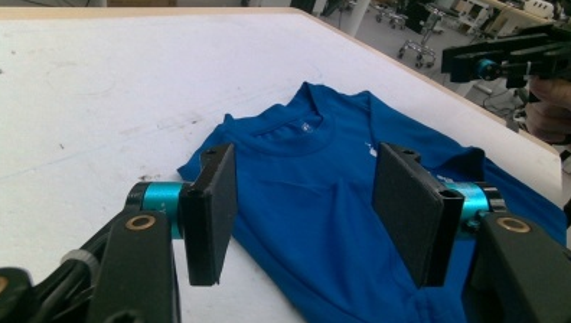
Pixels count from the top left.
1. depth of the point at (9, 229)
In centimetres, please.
15.0 cm
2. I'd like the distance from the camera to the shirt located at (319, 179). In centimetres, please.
24.9 cm
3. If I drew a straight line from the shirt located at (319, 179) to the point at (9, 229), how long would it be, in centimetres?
19.2 cm
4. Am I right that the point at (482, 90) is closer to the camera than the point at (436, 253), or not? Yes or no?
no
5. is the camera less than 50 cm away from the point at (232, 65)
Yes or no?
yes
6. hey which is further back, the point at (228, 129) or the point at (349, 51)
the point at (349, 51)
